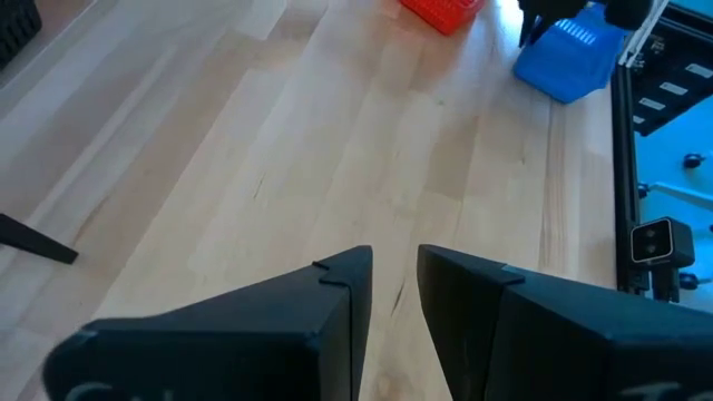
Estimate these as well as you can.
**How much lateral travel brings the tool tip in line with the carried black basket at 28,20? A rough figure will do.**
Around 20 centimetres left.

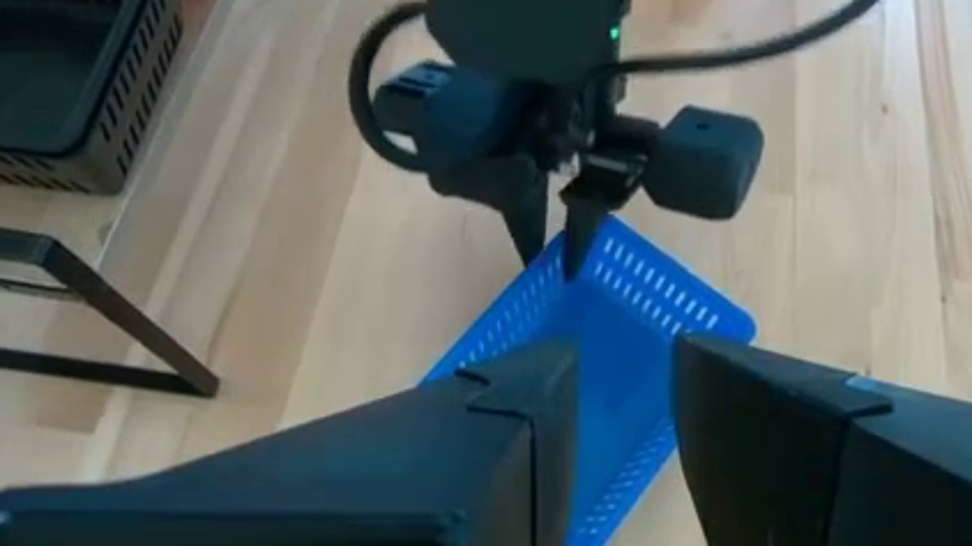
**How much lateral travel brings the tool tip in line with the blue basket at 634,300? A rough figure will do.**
Around 4 centimetres right.

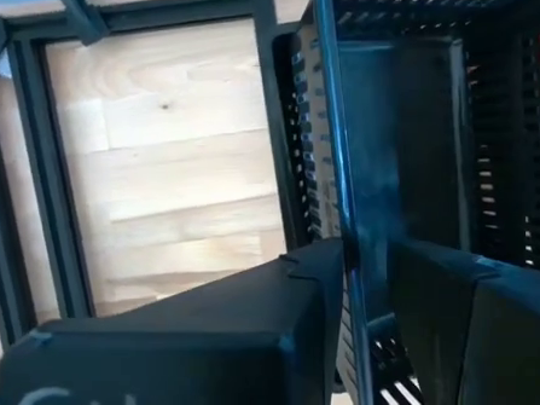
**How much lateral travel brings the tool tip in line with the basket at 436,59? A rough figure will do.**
Around 5 centimetres right.

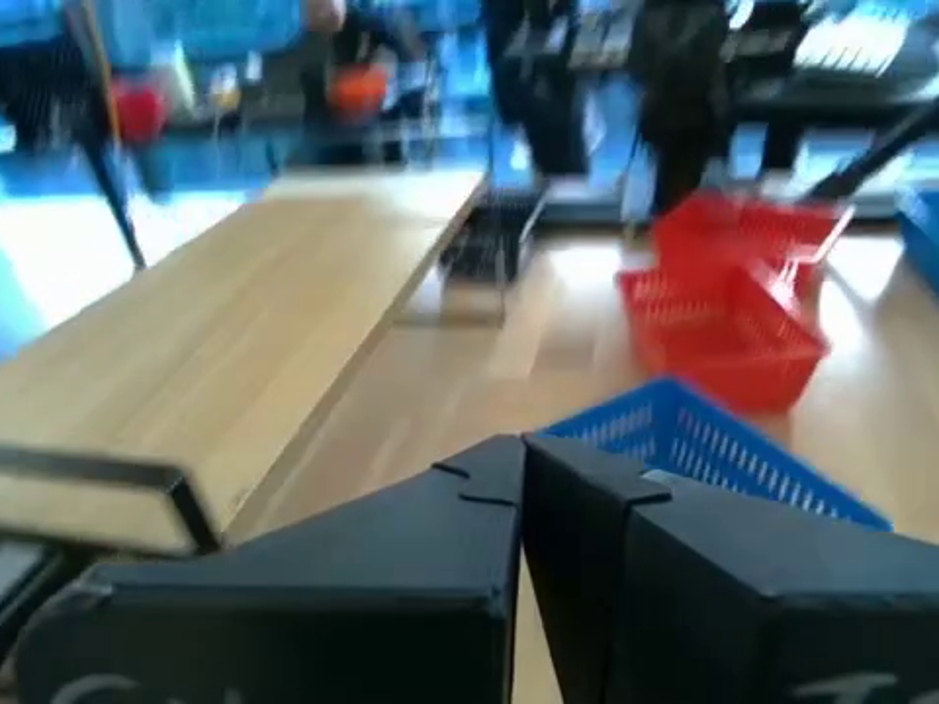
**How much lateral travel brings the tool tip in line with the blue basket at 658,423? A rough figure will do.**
Around 12 centimetres right.

